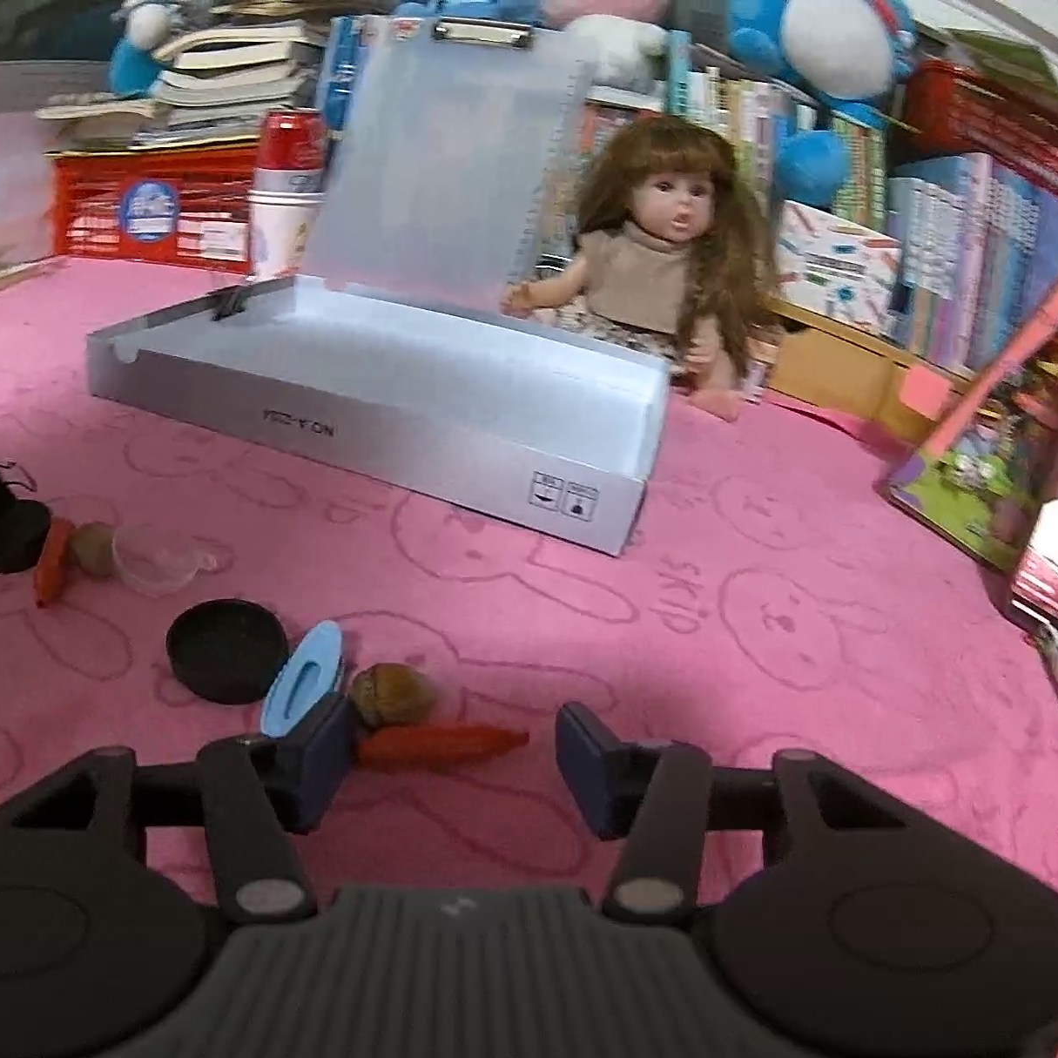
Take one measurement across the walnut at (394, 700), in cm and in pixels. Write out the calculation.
Actual span: about 1.7 cm
Edge pixels: (388, 663), (398, 726)
Apparent span = sqrt((398 - 388)^2 + (726 - 663)^2) = 64 px
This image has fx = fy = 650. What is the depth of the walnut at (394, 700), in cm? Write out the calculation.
Depth = focal length * actual span / apparent span = 650 * 1.7 / 64 = 17.3 cm
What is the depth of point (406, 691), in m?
0.168
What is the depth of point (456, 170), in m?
0.514
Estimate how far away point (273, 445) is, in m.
0.291
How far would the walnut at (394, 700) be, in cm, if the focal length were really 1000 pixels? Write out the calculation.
Depth = focal length * actual span / apparent span = 1000 * 1.7 / 64 = 26.6 cm
